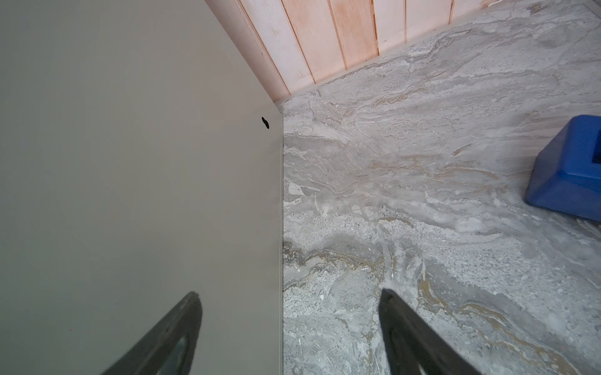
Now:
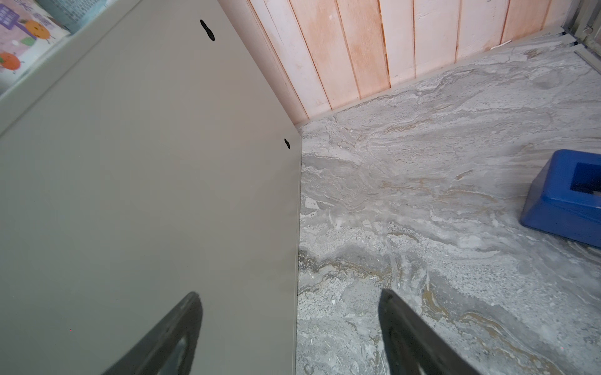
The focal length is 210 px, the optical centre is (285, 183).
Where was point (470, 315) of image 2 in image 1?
[471, 306]
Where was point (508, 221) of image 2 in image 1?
[511, 199]
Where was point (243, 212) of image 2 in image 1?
[210, 207]
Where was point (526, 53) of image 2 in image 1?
[529, 8]
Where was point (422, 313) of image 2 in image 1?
[418, 306]
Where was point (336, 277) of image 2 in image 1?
[324, 270]
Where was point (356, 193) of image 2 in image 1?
[344, 176]
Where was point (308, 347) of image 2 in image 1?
[296, 348]
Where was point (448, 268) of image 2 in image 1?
[445, 255]
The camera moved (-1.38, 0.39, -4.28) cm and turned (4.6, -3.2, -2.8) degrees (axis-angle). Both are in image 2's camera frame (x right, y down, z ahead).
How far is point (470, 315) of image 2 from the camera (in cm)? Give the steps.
Match in image 1: (471, 306)
Lens distortion: small, but non-square pixels can throw off triangulation
Depth ≈ 23.2 cm
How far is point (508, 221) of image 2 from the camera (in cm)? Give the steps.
Match in image 1: (511, 199)
Lens distortion: small
Without the rotation = (511, 199) rotated by (-4.6, 3.2, 2.8) degrees = (539, 230)
Disparity in x = 539 - 508 = 31 px
Pixels from centre = 539 - 285 = 254 px
Depth = (focal length · move right - pixels from centre · move ahead) / disparity = (210 · (-1.38) - 254 · (-4.28)) / 31 = (-289.8 - (-1087.12)) / 31 = 797.32 / 31 = 25.7 cm
